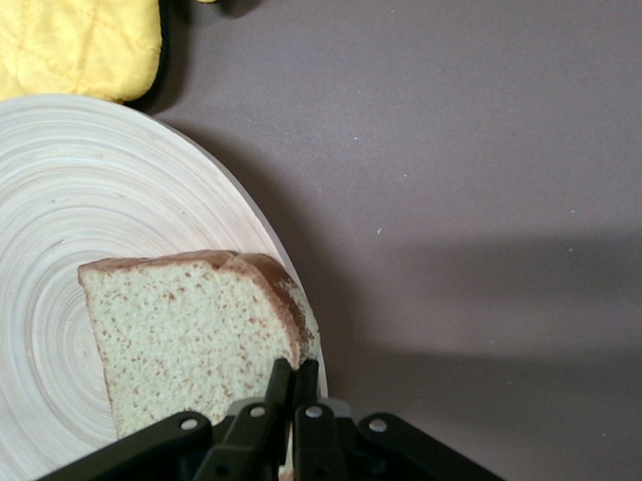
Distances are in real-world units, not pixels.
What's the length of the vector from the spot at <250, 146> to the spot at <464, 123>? Approx. 110mm.
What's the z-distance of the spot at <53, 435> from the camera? Approx. 263mm.
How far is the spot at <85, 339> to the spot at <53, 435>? Approx. 78mm.
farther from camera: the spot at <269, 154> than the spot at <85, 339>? No.
